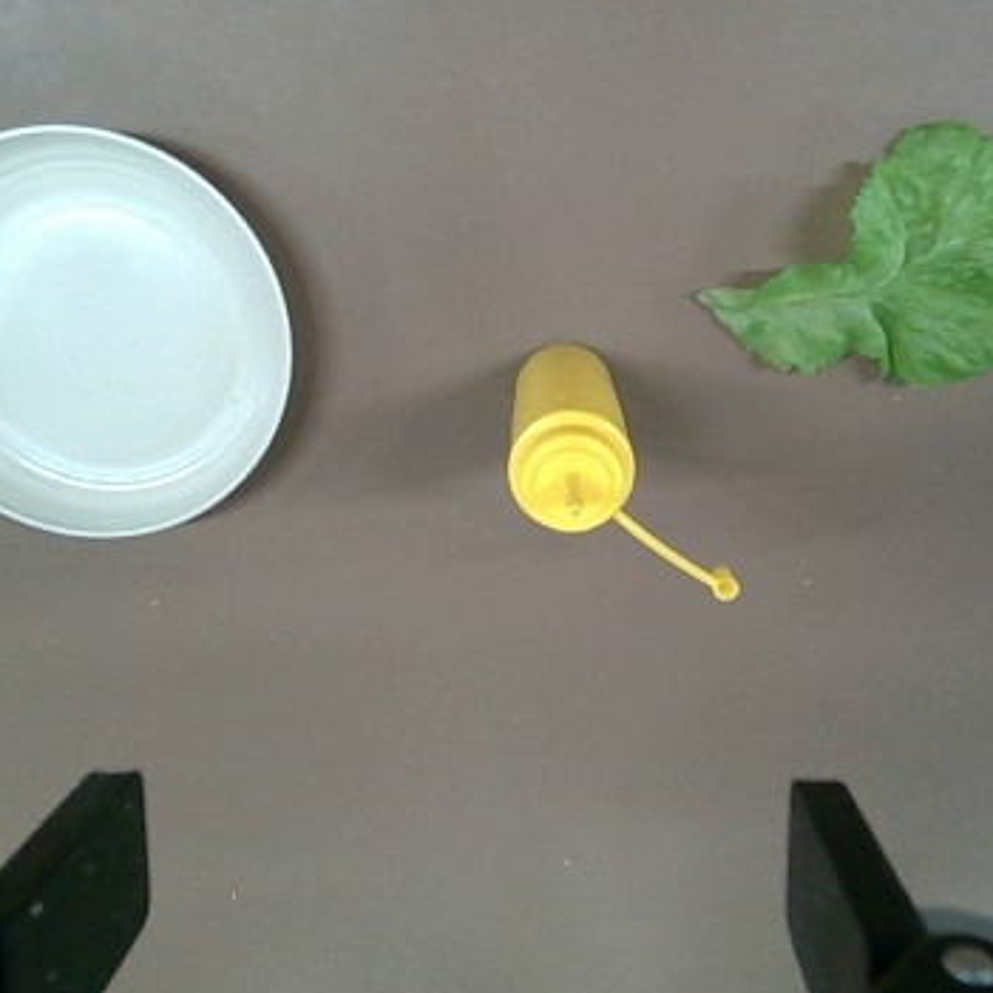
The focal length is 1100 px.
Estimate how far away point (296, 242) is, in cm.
52.8
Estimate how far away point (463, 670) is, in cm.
58.9
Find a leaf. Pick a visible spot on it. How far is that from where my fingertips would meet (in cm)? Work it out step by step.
Where the fingertips would meet: pixel (476, 805), depth ≈ 16.4 cm
Leaf: pixel (943, 285), depth ≈ 52.0 cm
Forward = object depth - fingertip depth = 52.0 - 16.4 = 35.6 cm
Right of the fingertips ≈ 19.8 cm
Down from the fingertips ≈ -11.7 cm
Straight-line distance = sqrt(forward^2 + right^2 + down^2) = sqrt(35.6^2 + 19.8^2 + (-11.7)^2) = 42.4 cm
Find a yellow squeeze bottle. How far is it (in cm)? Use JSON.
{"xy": [571, 441], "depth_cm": 40.4}
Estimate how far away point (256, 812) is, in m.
0.612
